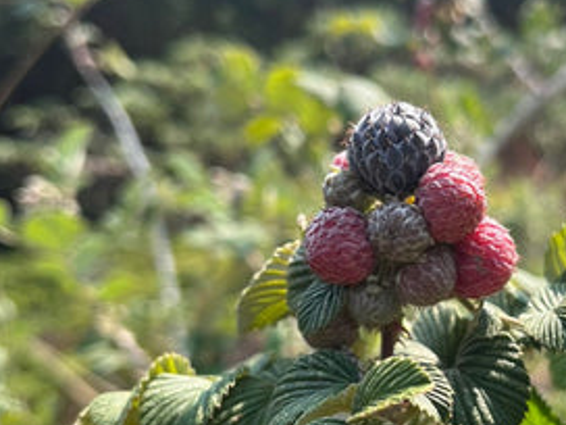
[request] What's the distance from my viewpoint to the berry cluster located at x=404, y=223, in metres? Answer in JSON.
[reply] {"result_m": 0.147}
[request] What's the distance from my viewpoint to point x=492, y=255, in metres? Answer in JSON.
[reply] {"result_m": 0.154}
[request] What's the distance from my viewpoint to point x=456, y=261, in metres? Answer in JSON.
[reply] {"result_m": 0.153}
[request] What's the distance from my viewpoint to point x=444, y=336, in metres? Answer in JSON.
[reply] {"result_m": 0.168}
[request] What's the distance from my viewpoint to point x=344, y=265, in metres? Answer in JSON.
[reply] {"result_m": 0.147}
